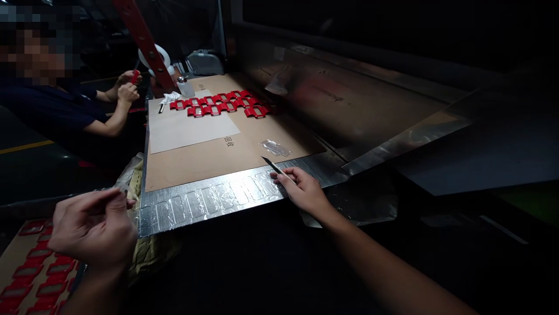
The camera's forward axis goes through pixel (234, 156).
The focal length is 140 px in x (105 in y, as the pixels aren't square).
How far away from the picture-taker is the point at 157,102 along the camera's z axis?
667mm

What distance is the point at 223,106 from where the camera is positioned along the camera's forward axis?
0.60m

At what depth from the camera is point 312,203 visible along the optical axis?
0.824ft

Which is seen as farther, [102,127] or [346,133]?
[102,127]

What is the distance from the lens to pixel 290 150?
426mm

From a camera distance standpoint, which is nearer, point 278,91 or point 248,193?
point 248,193

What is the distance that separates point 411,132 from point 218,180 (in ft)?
1.28

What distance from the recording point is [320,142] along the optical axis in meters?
0.44

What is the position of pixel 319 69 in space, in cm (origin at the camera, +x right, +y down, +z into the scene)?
(21.6, -29.2, 34.9)

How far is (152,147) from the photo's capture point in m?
0.48

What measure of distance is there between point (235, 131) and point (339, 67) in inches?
13.03

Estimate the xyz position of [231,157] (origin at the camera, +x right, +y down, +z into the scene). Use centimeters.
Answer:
(-0.8, 0.3, 42.8)

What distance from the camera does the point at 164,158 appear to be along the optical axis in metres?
0.44

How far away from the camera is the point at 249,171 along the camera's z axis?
15.39 inches

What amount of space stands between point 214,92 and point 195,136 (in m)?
0.38

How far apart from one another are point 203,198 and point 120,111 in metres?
0.65

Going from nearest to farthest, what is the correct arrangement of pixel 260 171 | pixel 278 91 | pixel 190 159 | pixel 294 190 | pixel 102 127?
pixel 294 190
pixel 260 171
pixel 190 159
pixel 278 91
pixel 102 127

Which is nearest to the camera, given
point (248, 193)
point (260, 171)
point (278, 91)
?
point (248, 193)

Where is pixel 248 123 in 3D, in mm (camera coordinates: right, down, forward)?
(55, -166, 530)

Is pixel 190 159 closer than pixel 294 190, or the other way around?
pixel 294 190

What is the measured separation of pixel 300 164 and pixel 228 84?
67.7cm

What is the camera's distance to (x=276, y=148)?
0.43 meters

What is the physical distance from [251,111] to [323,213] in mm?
491
